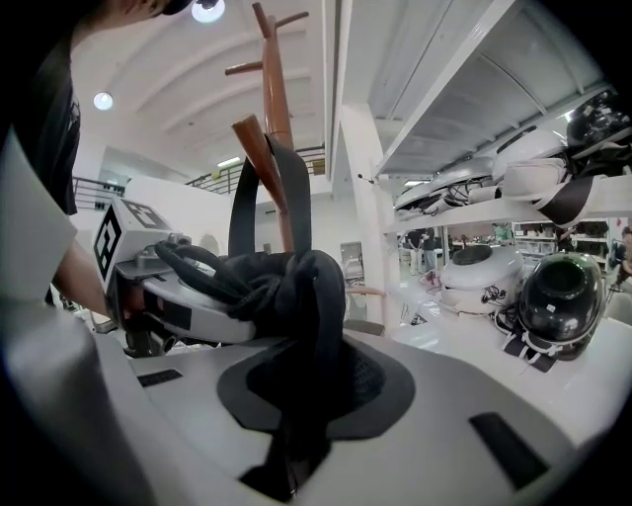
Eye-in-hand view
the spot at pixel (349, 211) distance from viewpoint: 4.56 m
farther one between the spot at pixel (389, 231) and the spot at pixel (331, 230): the spot at pixel (331, 230)
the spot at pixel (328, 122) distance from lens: 1.64 m
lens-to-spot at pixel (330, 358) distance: 0.08 m
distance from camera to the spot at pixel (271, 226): 4.72 m
